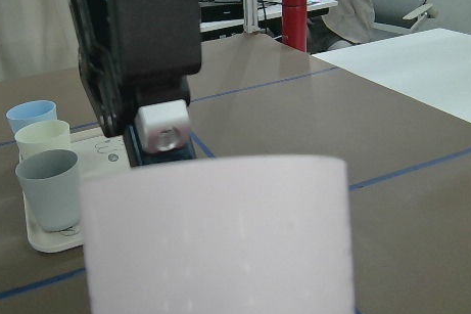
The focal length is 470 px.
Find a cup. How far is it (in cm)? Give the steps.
Pixel: (57, 198)
Endpoints: (42, 153), (68, 226)
Size in pixels = sqrt((68 - 42)^2 + (226 - 153)^2) = 77 px
True size: about 9.8 cm
Distance = focal length * true size / size in pixels = 470 * 9.8 / 77 = 59.8 cm
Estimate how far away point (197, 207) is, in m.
0.116
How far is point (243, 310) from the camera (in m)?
0.116
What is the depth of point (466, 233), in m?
0.516
